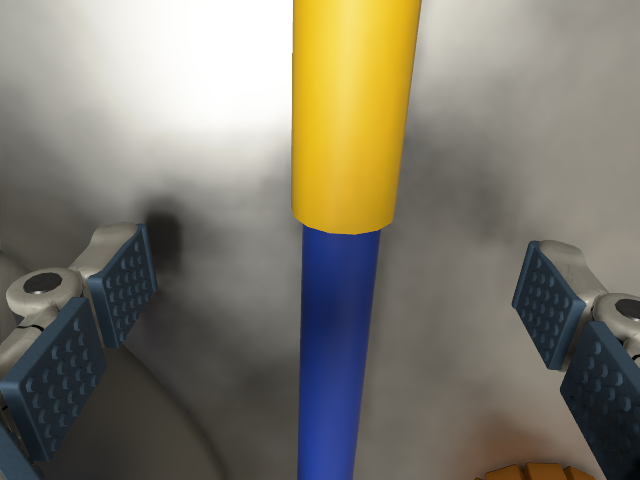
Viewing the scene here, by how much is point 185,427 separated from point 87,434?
2.24 inches

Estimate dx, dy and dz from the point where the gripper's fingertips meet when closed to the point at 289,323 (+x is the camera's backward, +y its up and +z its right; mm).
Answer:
(-37, -24, -16)

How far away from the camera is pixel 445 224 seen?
0.153m

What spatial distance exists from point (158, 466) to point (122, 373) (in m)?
0.036

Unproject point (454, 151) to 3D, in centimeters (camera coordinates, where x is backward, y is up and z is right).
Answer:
(-14.2, 2.6, 4.0)

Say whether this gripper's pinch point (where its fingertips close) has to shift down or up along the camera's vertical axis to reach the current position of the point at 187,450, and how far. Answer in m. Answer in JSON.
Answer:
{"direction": "down", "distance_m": 0.079}

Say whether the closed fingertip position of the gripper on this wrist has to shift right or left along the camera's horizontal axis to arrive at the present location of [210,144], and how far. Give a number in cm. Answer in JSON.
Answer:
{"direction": "left", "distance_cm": 3.7}

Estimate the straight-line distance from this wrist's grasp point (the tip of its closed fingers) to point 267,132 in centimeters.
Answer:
4.3

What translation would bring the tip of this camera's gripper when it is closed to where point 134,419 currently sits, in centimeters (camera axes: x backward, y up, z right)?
(-3.0, -5.7, -7.0)

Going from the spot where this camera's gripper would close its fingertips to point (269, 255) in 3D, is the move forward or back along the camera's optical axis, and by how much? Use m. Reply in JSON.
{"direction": "forward", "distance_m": 0.023}

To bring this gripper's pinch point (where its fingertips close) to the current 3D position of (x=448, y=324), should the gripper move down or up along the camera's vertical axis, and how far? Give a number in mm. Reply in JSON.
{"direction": "down", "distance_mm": 24}

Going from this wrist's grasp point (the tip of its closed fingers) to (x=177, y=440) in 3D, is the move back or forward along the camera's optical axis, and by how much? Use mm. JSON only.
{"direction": "forward", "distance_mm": 49}

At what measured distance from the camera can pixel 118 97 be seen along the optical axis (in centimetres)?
13.9

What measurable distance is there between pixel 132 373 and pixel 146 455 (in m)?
0.031

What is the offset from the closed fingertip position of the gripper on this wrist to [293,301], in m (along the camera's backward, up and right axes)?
(-0.032, -0.015, -0.014)

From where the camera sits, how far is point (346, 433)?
0.148 metres

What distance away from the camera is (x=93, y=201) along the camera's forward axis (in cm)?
15.6

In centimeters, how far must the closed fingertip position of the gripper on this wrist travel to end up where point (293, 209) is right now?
3.0

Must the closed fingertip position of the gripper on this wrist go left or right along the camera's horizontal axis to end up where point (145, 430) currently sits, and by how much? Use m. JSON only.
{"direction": "left", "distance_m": 0.067}

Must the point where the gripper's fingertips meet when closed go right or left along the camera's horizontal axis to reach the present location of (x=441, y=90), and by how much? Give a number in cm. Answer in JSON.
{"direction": "right", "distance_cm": 3.0}
